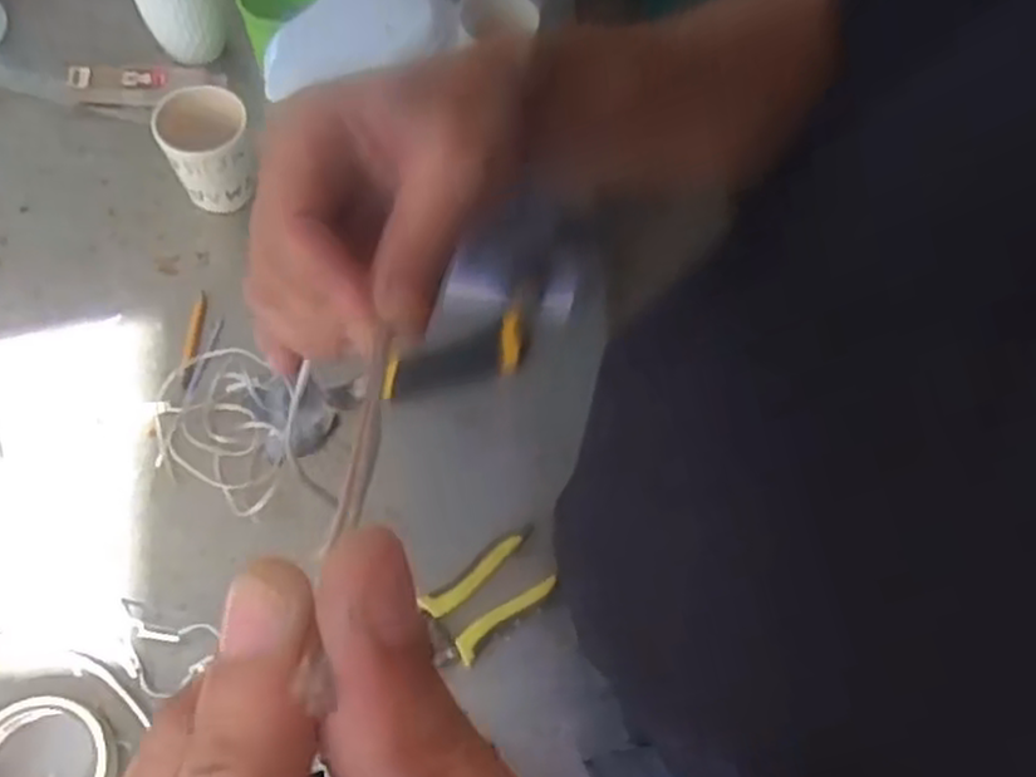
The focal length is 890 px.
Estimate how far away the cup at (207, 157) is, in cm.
74.5
